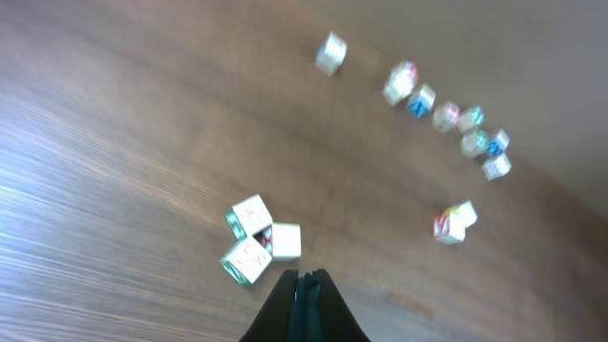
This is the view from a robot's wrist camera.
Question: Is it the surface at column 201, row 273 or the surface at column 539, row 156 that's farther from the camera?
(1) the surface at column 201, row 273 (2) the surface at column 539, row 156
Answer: 2

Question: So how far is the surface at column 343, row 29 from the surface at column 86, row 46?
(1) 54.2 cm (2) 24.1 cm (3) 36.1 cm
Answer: 3

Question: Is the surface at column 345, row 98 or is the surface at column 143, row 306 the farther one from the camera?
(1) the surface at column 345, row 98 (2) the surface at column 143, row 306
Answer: 1

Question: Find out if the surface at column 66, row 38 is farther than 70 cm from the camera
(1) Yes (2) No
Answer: 2

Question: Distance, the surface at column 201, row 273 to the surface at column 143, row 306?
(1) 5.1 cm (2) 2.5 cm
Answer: 1

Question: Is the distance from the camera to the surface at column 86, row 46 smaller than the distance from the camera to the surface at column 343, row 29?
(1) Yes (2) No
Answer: 1

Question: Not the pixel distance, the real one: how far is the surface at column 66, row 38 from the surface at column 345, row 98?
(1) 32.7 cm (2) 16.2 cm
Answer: 1

